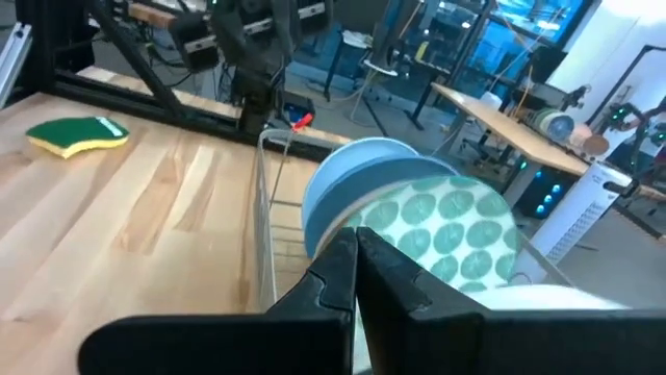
Question: please estimate depth for the spot at pixel (155, 185)
Round it.
Answer: 19 inches

Question: From where this photo was taken, how far away is the spot at pixel (248, 98)? Round it.
Answer: 25 inches

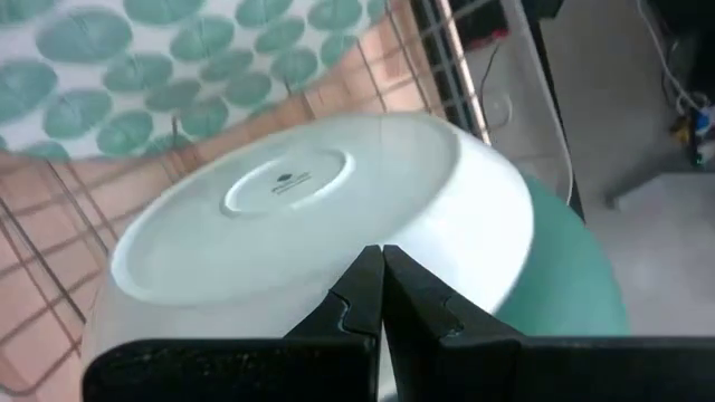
Question: please estimate depth for the spot at pixel (343, 284)
Round it.
Answer: 3 inches

Question: From where this photo was taken, how far away is the spot at pixel (621, 173)? Round it.
Answer: 67 inches

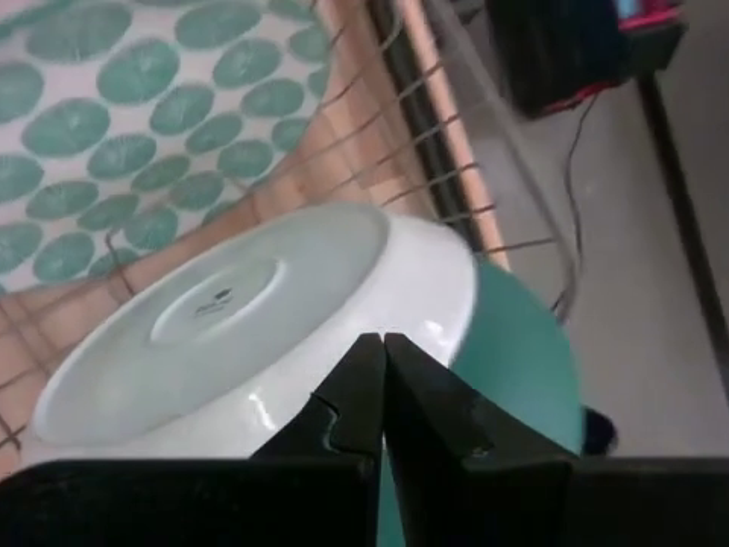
Question: please estimate depth for the spot at pixel (521, 73)
Round it.
Answer: 48 inches

Question: From where this photo was taken, how far away is the spot at pixel (703, 412)? Round it.
Answer: 61 inches

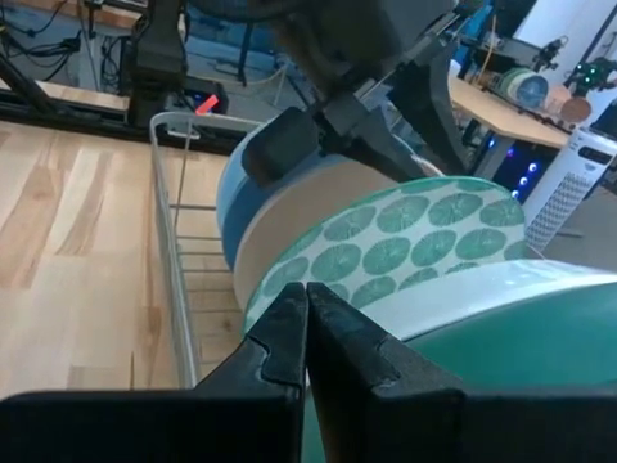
Question: please estimate depth for the spot at pixel (499, 23)
Round it.
Answer: 150 inches

Question: From where this photo was taken, how far away is the spot at pixel (108, 22)? Round it.
Answer: 68 inches

